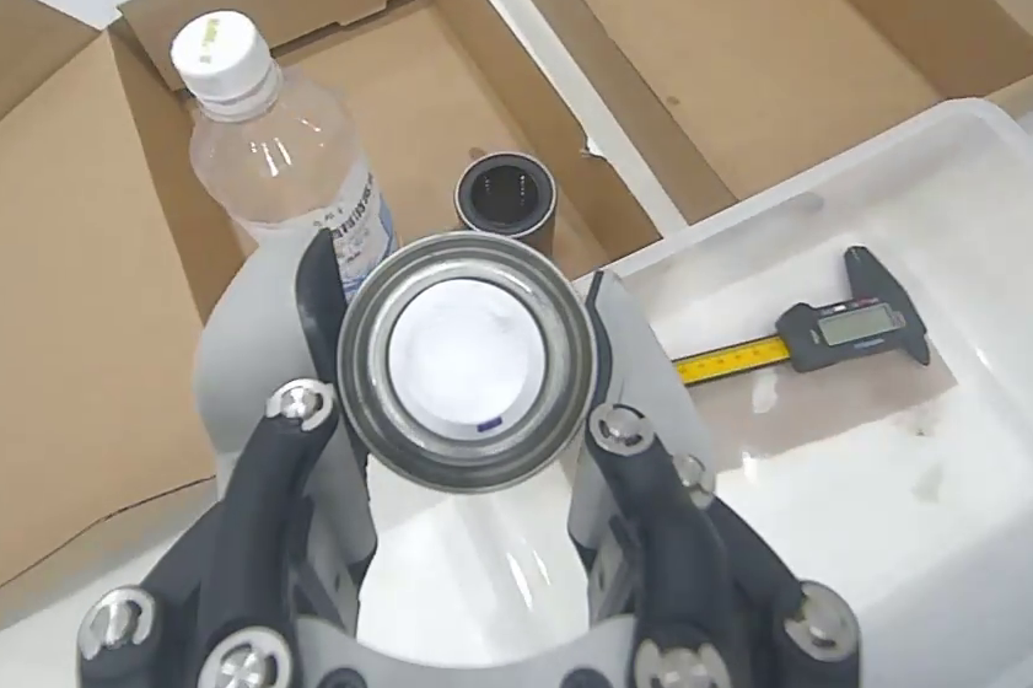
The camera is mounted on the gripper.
How about the steel bearing, does it exceed 9.3cm across? Answer yes or no.
No

From where this photo was taken, how far away is the bottle?
22cm

